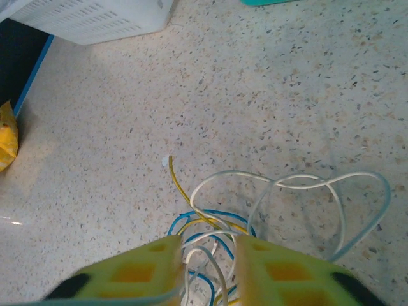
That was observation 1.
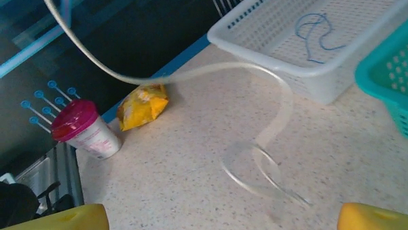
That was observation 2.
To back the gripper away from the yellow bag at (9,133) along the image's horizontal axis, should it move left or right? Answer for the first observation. Right
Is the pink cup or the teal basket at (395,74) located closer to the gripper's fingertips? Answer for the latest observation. The teal basket
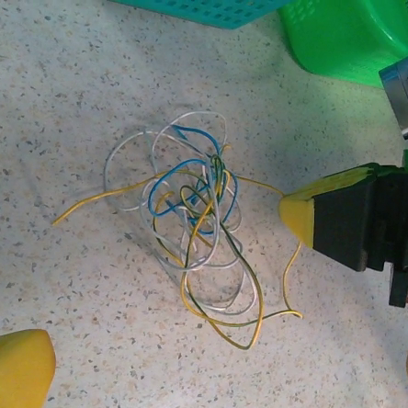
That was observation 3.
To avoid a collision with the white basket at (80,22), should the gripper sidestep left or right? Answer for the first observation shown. Right
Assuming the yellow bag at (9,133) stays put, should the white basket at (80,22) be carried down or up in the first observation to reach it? Down
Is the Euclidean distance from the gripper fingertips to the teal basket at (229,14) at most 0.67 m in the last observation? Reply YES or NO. YES
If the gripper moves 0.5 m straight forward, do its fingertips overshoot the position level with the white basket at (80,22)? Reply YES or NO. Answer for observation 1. YES
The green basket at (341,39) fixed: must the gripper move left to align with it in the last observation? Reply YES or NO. NO
